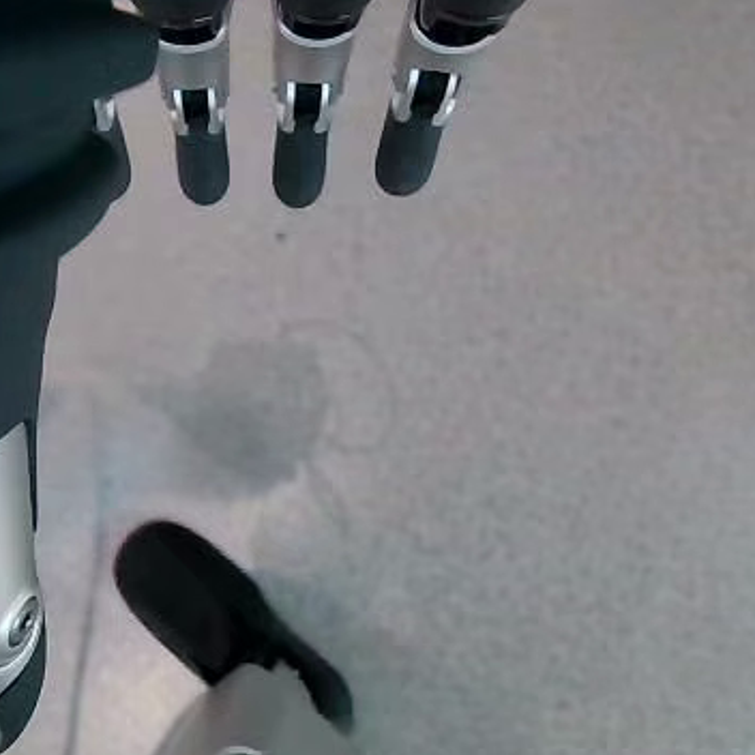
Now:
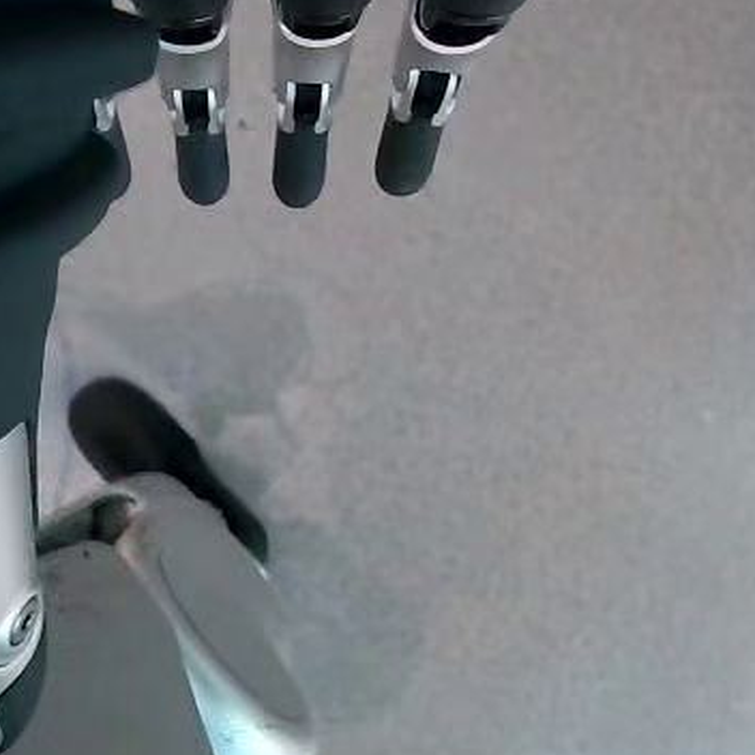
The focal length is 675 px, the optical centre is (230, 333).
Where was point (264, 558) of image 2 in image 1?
[351, 726]
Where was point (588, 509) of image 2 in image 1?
[711, 628]
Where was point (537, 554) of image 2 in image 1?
[660, 687]
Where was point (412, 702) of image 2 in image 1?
out of view
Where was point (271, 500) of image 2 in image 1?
[348, 646]
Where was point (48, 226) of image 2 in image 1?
on the gripper
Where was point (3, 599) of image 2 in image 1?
on the gripper
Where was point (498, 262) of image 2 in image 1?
[569, 355]
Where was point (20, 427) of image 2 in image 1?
on the gripper
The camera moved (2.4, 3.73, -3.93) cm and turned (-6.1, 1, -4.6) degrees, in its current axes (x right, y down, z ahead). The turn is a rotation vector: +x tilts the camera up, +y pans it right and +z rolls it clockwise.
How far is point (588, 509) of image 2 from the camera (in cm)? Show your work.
Same point in image 1: (711, 628)
Lens distortion: small
Without the rotation = (711, 628) rotated by (6.1, -1, 4.6) degrees = (653, 578)
Parallax in y = 578 - 509 = 69 px
Pixels from centre = 578 - 333 = 245 px
Depth = (focal length × move down - pixels from centre × move ahead) / parallax = (675 × 3.73 - 245 × (-3.93)) / 69 = (2517.75 - (-962.85)) / 69 = 3480.6 / 69 = 50.4 cm
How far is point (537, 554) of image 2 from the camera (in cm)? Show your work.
Same point in image 1: (660, 687)
Lens distortion: small
Without the rotation = (660, 687) rotated by (6.1, -1, 4.6) degrees = (598, 627)
Parallax in y = 627 - 554 = 73 px
Pixels from centre = 627 - 333 = 294 px
Depth = (focal length × move down - pixels from centre × move ahead) / parallax = (675 × 3.73 - 294 × (-3.93)) / 73 = (2517.75 - (-1155.42)) / 73 = 3673.17 / 73 = 50.3 cm
